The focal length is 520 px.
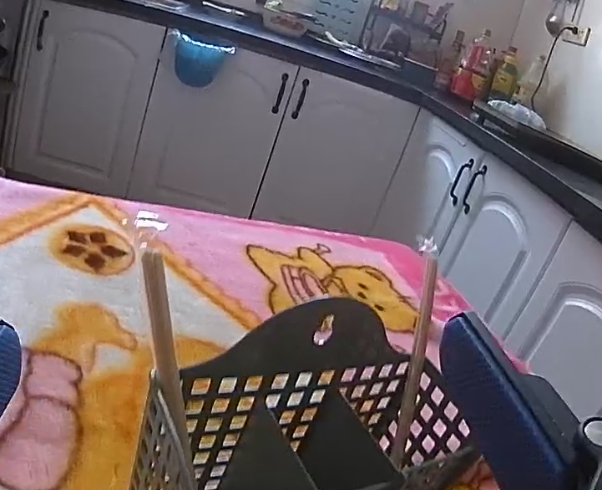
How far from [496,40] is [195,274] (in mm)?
1976

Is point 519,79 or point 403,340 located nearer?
point 403,340

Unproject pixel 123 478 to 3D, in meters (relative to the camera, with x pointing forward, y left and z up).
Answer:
(0.289, 0.105, -0.151)

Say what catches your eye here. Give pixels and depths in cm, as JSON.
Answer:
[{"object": "dark perforated utensil basket", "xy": [291, 456], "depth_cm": 22.9}]

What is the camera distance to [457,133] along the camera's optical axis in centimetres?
134.1

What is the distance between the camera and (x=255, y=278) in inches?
22.22

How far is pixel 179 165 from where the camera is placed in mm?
1568

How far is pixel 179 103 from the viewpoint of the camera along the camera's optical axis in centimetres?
146.8

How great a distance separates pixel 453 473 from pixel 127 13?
1.446 m

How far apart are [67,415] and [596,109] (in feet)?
5.756

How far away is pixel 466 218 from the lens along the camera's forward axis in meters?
1.234

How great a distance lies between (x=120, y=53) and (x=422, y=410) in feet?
4.562

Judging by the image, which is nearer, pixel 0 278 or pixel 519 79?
pixel 0 278

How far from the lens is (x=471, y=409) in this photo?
0.328 feet

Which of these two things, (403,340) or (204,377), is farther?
(403,340)

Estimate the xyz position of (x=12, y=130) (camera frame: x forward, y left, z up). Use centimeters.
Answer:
(141.6, 90.9, 35.2)

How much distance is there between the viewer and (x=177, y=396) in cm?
22.2

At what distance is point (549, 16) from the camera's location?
1.769 metres
